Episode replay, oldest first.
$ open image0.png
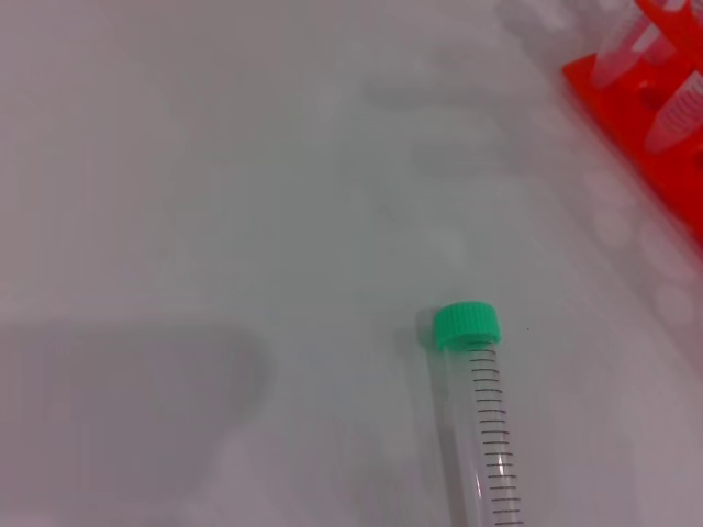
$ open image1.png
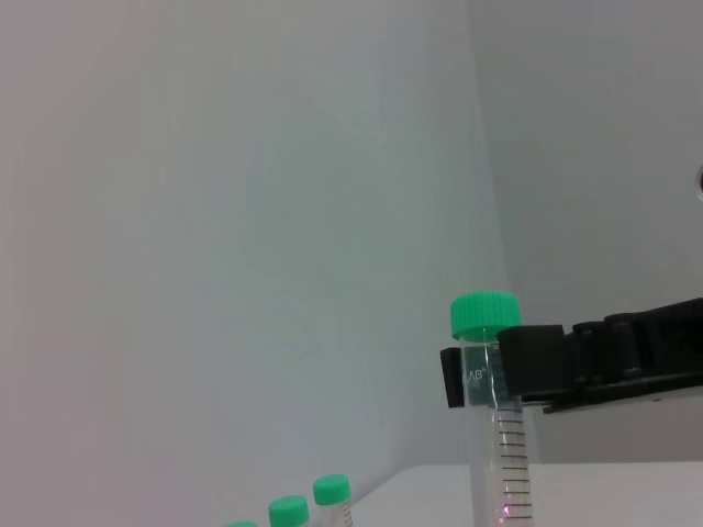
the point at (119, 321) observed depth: 19.4 inches
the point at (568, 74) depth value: 34.3 inches
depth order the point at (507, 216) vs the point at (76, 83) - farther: the point at (507, 216)
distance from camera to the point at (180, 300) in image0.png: 8.6 inches
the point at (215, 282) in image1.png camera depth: 22.4 inches
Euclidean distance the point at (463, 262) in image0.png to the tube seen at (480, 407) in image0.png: 2.2 inches
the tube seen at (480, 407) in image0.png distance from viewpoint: 8.5 inches
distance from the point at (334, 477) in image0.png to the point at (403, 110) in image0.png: 5.8 inches
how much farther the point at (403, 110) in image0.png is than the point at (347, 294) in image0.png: 1.7 inches
